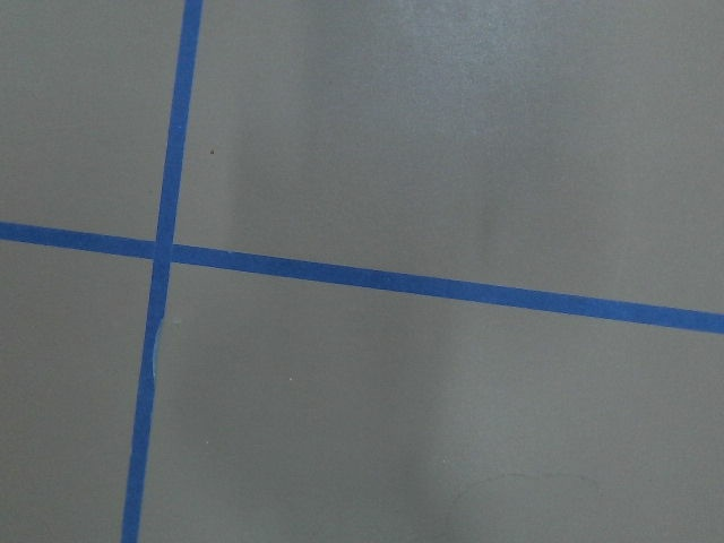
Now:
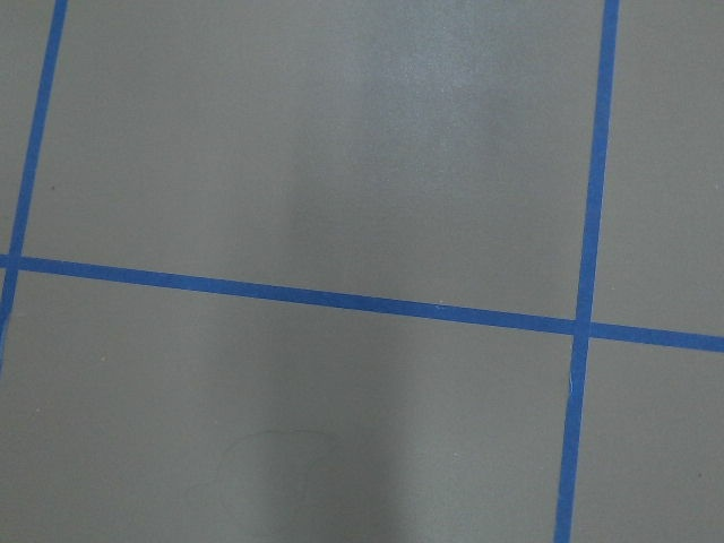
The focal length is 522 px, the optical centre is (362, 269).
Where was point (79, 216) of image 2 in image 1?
[249, 191]
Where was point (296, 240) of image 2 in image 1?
[549, 226]
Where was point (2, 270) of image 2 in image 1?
[149, 263]
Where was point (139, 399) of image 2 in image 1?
[339, 431]
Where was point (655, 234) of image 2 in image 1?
out of view
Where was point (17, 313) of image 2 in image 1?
[172, 320]
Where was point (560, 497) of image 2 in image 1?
out of view
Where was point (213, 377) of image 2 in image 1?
[436, 404]
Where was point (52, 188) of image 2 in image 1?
[210, 152]
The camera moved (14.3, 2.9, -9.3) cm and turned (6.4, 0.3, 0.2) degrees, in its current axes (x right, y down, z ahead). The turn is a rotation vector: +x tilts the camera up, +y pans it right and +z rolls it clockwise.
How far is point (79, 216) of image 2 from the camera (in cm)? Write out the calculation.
In image 1: (249, 191)
Lens distortion: small
Corrected for the turn = (249, 191) rotated by (-6.4, -0.3, -0.2) degrees = (247, 250)
Shift in x = 247 - 79 = 168 px
Pixels from centre = 247 - 362 = -115 px
Depth = (focal length * move right - pixels from centre * move ahead) / shift = (522 * 14.3 - (-115) * (-9.3)) / 168 = (7464.6 - 1069.5) / 168 = 6395.1 / 168 = 38.1 cm
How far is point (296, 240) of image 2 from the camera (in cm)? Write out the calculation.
In image 1: (549, 226)
Lens distortion: small
Corrected for the turn = (549, 226) rotated by (-6.4, -0.3, -0.2) degrees = (545, 284)
Shift in x = 545 - 296 = 249 px
Pixels from centre = 545 - 362 = 183 px
Depth = (focal length * move right - pixels from centre * move ahead) / shift = (522 * 14.3 - 183 * (-9.3)) / 249 = (7464.6 - (-1701.9)) / 249 = 9166.5 / 249 = 36.8 cm
